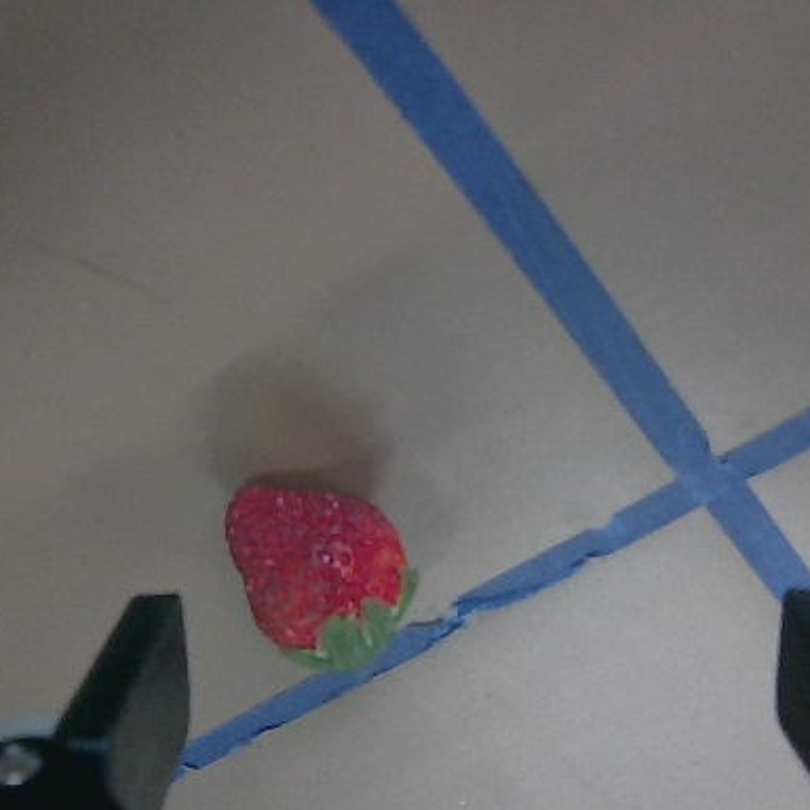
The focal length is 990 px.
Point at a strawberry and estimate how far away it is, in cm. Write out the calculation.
Pixel: (321, 560)
Edges: (296, 491), (359, 665)
Span in the image = sqrt((359 - 296)**2 + (665 - 491)**2) = 185 px
Physical span ~ 3.4 cm
Depth = focal length * physical span / span in the image = 990 * 3.4 / 185 = 18.2 cm
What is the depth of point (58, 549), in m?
0.20
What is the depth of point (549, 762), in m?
0.26
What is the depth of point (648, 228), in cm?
16.9
